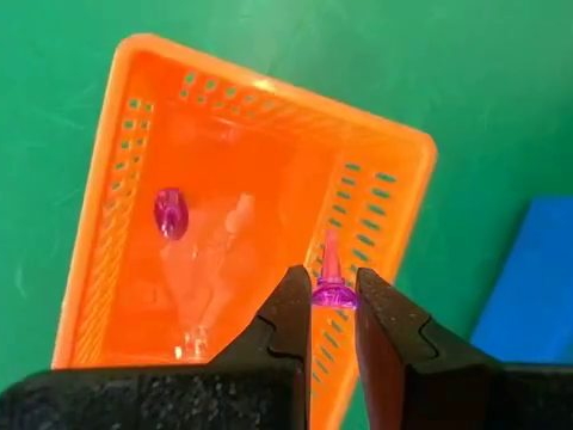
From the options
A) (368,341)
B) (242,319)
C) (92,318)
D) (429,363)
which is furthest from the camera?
(242,319)

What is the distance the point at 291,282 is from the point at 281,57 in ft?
0.392

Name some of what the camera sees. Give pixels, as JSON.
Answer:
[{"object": "orange tray", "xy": [139, 143]}, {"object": "small purple trinket", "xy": [330, 287]}]

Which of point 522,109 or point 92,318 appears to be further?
point 522,109

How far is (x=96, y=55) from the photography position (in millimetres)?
156

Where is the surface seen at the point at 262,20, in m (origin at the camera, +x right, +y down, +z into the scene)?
(-0.011, -0.085, 0.170)

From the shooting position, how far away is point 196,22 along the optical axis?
16.3cm

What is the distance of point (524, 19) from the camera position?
0.207 m

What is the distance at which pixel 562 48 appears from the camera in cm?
21.9

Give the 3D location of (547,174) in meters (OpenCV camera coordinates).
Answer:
(0.166, -0.025, 0.240)

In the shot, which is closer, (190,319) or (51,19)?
(51,19)

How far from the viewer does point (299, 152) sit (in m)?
0.186

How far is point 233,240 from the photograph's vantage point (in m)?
0.189

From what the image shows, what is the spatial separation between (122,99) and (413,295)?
19.4cm

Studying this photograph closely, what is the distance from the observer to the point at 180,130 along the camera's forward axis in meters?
0.169

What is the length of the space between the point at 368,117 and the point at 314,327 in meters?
0.101

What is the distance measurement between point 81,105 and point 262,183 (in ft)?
0.269

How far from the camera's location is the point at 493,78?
211 mm
